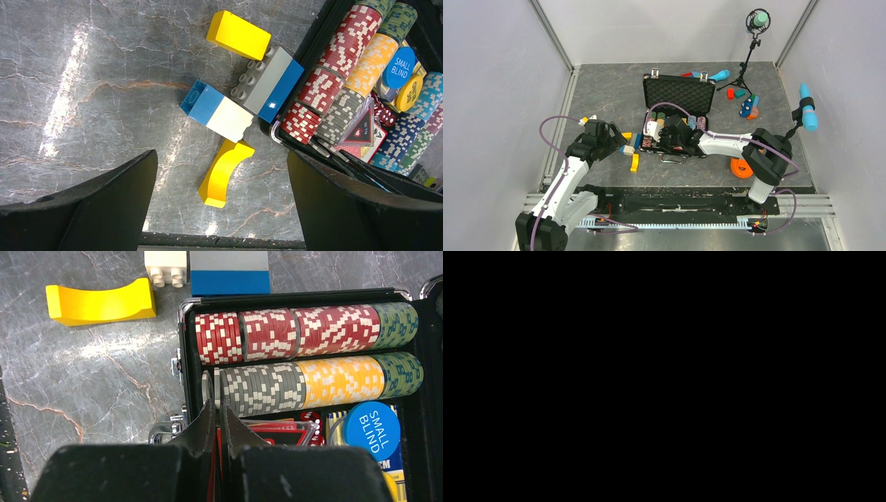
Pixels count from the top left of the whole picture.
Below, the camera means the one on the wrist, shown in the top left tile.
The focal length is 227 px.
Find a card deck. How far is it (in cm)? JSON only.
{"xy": [377, 141], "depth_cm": 31.8}
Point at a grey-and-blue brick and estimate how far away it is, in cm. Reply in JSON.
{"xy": [269, 84], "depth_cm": 21.4}
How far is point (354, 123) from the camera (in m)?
0.27
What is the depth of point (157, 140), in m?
0.22
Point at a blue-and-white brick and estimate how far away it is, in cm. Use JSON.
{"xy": [216, 110], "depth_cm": 20.0}
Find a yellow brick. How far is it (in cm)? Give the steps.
Location: (238, 35)
Opposite edges: (211, 23), (266, 48)
Span in the image = sqrt((266 - 211)^2 + (48 - 23)^2) = 60 px
Actual span ≈ 5.4 cm
Distance from the camera = focal length * actual span / span in the image = 227 * 5.4 / 60 = 20.4 cm
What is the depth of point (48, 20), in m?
0.16
